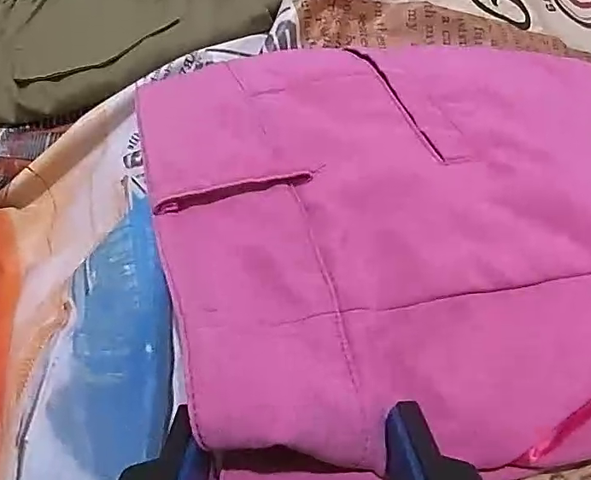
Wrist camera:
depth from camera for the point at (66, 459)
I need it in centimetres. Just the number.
14
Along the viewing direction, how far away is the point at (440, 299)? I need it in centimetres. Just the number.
13
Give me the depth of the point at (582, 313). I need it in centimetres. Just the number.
13
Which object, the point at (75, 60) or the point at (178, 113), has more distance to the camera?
point at (75, 60)
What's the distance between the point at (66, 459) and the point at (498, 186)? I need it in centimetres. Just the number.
16
